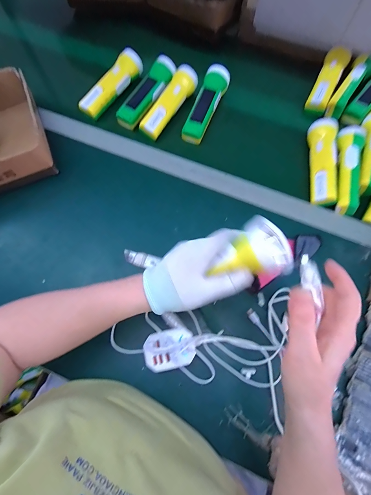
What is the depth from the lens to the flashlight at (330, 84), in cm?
58.7
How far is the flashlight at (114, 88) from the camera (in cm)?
56.9
